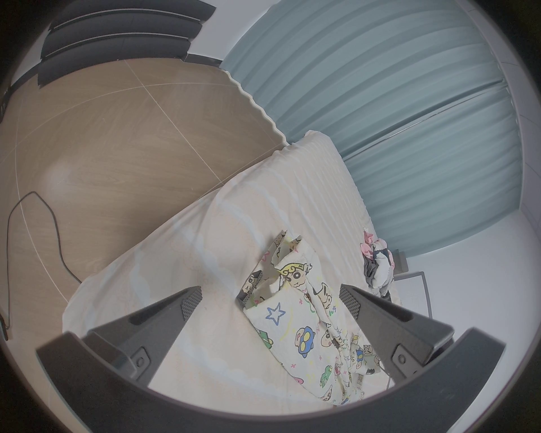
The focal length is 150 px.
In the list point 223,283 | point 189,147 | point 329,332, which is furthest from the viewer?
point 189,147

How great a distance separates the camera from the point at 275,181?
307 mm

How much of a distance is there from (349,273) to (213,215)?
17.48 inches

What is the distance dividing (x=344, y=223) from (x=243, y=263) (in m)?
0.481

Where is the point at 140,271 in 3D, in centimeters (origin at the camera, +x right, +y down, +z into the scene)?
(-12.9, 5.4, 11.0)

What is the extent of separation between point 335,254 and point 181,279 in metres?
0.380

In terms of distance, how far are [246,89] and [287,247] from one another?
178.4 cm

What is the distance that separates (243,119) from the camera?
3.529ft

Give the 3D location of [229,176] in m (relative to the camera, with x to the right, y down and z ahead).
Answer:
(-0.226, -0.220, 0.783)

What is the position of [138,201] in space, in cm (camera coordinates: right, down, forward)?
(-48.4, -5.5, 42.4)

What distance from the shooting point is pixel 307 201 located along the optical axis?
37.3cm

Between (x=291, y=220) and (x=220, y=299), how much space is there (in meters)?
0.196

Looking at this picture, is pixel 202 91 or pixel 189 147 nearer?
pixel 189 147

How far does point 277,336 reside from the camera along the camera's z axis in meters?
0.143

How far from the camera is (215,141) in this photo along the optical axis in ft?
2.587

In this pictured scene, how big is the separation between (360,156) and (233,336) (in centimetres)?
157.9

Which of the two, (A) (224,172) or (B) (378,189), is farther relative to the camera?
(B) (378,189)

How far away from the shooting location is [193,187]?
2.001 feet

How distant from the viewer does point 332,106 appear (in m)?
1.071

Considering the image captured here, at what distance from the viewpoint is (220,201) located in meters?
0.217

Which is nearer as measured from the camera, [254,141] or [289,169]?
[289,169]

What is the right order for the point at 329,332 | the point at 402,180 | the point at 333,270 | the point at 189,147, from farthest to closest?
1. the point at 402,180
2. the point at 189,147
3. the point at 333,270
4. the point at 329,332

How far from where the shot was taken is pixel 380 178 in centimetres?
124.2
